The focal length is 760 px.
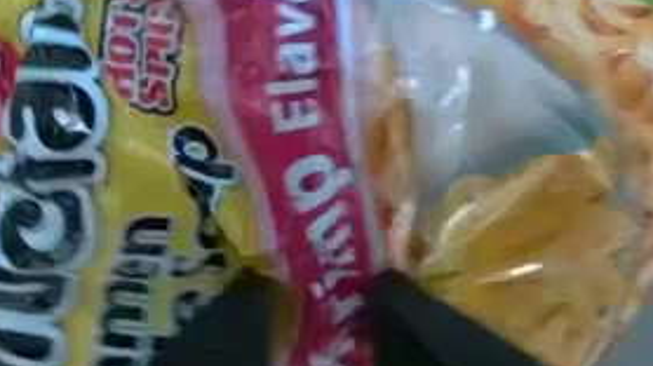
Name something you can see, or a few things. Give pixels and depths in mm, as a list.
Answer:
- green-yellow noodle packet (313,141): 91 mm

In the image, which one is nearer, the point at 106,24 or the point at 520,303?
the point at 106,24

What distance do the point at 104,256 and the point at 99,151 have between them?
0.045 ft

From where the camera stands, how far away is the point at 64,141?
0.088m

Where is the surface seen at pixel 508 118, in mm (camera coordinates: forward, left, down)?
(97, -22, -8)

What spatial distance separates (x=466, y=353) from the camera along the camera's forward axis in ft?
0.262

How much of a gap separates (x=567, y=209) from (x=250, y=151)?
0.142ft

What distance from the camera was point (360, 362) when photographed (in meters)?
0.102

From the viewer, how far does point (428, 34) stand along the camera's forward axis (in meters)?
0.092

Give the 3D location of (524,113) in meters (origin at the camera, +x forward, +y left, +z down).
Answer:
(0.097, -0.024, -0.009)

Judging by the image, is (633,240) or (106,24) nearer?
(106,24)

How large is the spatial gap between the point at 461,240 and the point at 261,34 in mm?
37

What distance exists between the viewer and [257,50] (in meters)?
0.087

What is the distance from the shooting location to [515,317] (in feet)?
0.351

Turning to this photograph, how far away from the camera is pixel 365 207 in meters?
0.095

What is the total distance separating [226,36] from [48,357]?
0.048 m

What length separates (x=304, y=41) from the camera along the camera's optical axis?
0.286ft
